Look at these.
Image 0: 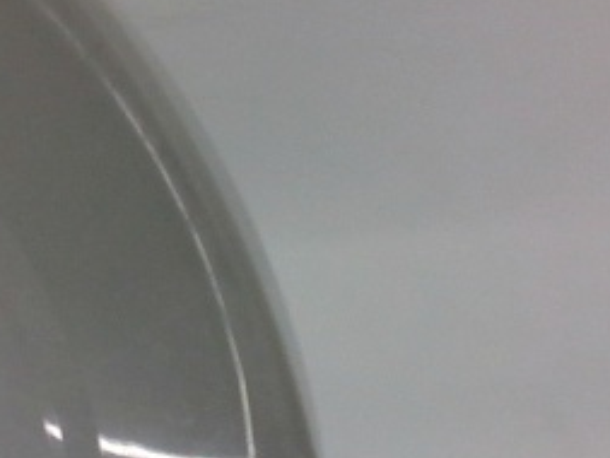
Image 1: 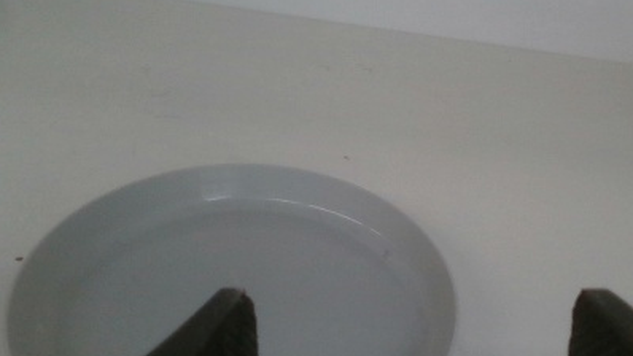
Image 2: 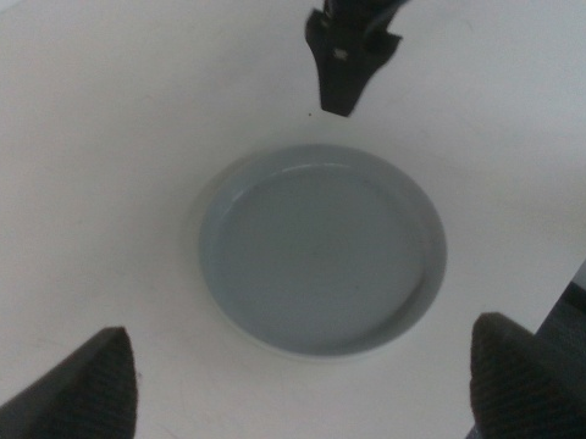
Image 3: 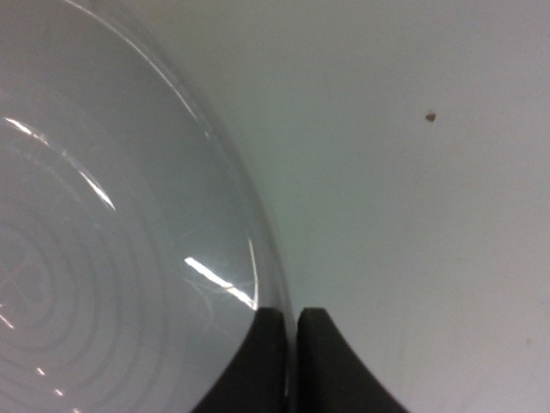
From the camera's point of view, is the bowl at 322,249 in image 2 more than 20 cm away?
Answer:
Yes
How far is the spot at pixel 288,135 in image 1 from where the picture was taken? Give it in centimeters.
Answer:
Approx. 46.1 cm
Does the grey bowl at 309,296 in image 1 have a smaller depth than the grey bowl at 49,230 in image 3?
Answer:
No
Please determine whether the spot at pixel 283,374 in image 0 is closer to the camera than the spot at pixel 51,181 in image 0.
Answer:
No
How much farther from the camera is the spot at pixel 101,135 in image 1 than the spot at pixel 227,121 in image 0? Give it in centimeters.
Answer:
13.6 cm
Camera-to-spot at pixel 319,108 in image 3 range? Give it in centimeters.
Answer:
Approx. 18.5 cm
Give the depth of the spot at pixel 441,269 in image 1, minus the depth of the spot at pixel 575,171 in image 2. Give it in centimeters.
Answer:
-15.0 cm
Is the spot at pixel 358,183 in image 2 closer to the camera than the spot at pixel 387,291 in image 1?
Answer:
No
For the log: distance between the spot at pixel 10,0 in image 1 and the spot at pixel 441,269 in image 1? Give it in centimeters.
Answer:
Approx. 43.1 cm
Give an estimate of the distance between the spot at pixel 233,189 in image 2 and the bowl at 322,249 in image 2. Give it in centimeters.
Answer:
Approx. 9.1 cm
